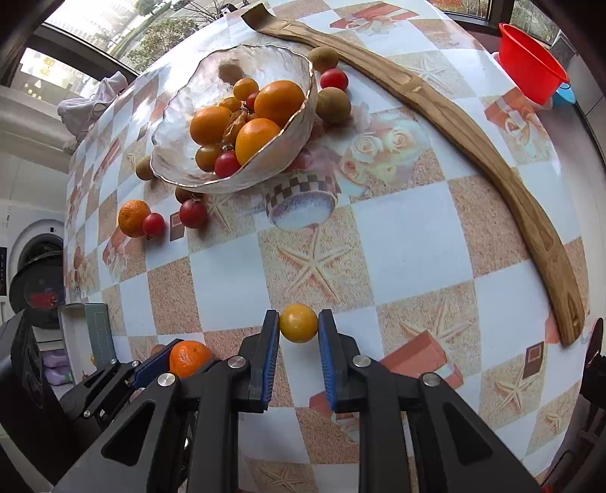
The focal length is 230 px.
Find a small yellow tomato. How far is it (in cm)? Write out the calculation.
Position in the image: (298, 323)
Edges: (298, 303), (298, 343)
Size in the image = 343 - 303 = 40 px
Real size ≈ 2.1 cm
Distance = focal length × real size / size in the image = 230 × 2.1 / 40 = 12.1 cm
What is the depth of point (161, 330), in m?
0.19
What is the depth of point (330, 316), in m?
0.11
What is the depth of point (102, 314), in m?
0.22
